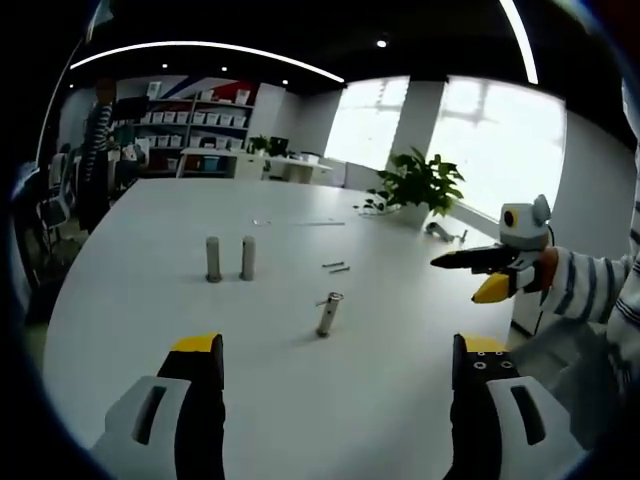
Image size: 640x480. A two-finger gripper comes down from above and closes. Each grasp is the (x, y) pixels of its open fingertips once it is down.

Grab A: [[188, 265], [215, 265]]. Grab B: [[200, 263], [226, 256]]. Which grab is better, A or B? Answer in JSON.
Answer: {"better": "B", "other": "slips"}

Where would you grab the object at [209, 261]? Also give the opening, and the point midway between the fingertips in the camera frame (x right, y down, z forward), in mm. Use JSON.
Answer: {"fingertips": [[199, 259], [225, 259]], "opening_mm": 40, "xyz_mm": [-175, 21, 269]}

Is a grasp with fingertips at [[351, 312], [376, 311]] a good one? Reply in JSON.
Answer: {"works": false, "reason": "misses"}

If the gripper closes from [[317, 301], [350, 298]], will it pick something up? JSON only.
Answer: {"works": false, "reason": "misses"}

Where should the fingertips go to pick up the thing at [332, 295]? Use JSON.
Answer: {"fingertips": [[323, 303], [332, 328]]}

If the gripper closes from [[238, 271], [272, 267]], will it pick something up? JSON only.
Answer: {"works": false, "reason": "misses"}

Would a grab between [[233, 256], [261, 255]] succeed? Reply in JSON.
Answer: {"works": true}

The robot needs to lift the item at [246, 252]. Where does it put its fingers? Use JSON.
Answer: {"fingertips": [[235, 256], [261, 258]]}

